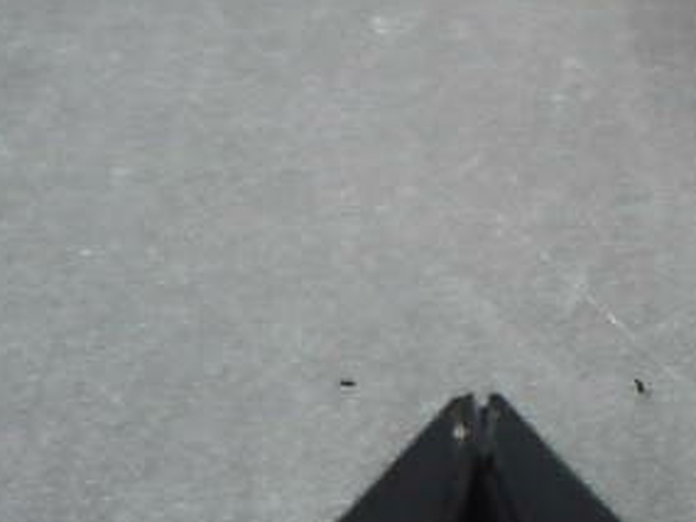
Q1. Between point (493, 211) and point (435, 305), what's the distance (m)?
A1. 0.044 meters

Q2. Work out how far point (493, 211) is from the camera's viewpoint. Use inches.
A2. 13.1 inches

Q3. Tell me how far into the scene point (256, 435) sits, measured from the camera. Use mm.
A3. 278 millimeters

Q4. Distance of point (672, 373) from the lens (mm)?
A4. 273 millimeters

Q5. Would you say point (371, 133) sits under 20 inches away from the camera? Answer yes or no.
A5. yes

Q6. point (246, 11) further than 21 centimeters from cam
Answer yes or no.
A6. yes

